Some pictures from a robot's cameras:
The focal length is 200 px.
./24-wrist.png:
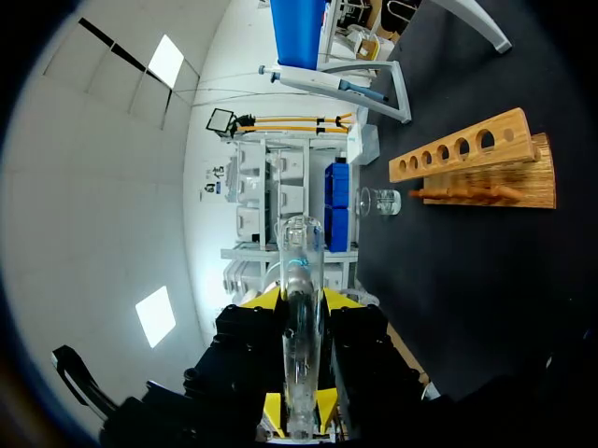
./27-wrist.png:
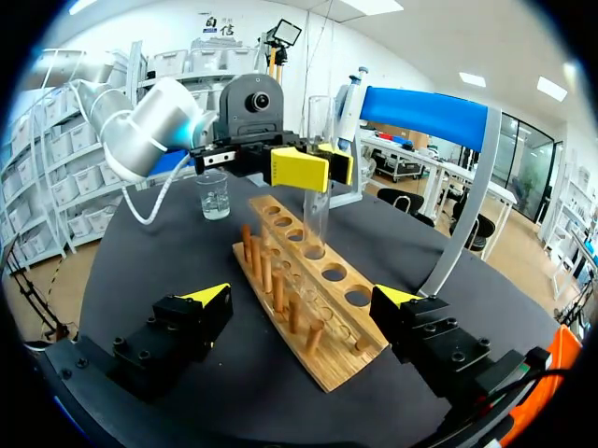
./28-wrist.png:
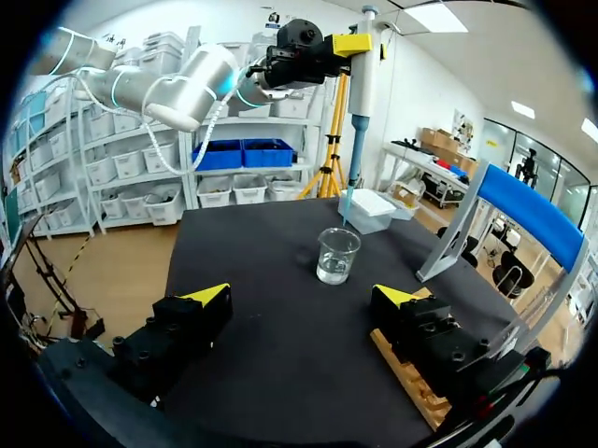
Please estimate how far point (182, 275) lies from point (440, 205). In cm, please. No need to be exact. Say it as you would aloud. Three hundred forty-seven centimetres.
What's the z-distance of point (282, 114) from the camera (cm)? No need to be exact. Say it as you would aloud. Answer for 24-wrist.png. Two hundred thirty centimetres.
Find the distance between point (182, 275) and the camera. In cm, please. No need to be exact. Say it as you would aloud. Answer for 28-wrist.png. Thirty centimetres.
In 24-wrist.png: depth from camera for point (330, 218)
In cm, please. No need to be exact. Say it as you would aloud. Two hundred eighteen centimetres.
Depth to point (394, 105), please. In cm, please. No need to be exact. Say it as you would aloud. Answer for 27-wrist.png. Twenty-five centimetres.
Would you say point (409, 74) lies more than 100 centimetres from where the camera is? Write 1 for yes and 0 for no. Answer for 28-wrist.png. 1
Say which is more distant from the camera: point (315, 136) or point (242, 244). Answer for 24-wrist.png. Point (242, 244).
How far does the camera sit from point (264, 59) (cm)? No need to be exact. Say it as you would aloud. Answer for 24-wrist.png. Two hundred twenty-three centimetres.
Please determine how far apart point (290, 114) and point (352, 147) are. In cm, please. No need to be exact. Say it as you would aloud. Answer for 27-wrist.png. Two hundred twenty-eight centimetres.
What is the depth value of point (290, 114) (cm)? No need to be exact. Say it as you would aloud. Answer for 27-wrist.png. Two hundred thirty-two centimetres.
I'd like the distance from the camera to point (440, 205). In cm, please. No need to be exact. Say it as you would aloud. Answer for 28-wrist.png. Two hundred sixty-nine centimetres.
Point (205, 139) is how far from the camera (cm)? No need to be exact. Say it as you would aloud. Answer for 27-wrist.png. Twenty-three centimetres.
